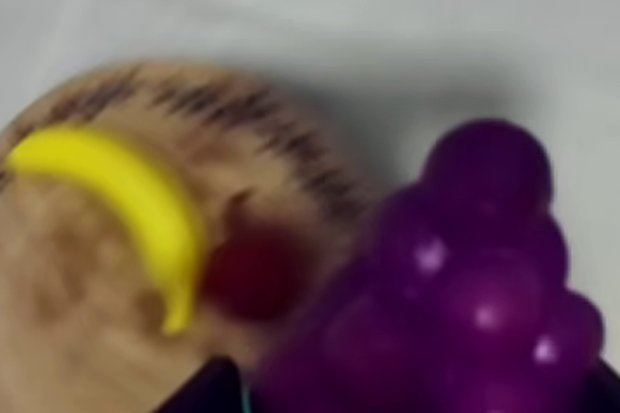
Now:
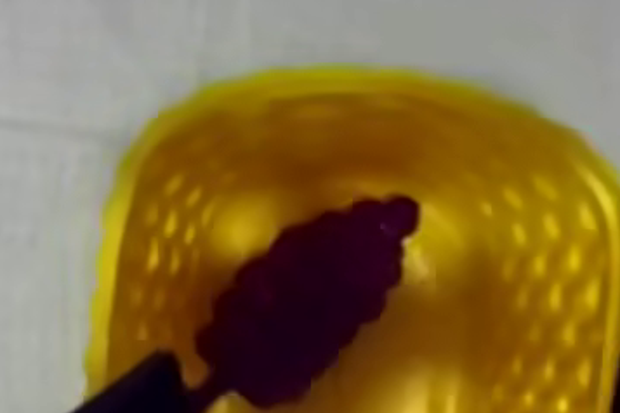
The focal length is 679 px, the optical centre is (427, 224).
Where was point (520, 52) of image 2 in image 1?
out of view
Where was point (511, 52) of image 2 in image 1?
out of view
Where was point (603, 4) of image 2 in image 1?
out of view
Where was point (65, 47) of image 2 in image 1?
out of view
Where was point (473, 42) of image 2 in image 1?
out of view
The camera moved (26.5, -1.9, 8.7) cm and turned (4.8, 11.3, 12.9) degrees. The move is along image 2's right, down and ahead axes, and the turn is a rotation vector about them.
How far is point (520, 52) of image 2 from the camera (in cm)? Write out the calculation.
In image 1: out of view, so can't triangulate
Estimated depth ≈ 32.3 cm
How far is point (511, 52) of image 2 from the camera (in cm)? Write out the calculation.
In image 1: out of view, so can't triangulate
Estimated depth ≈ 32.2 cm
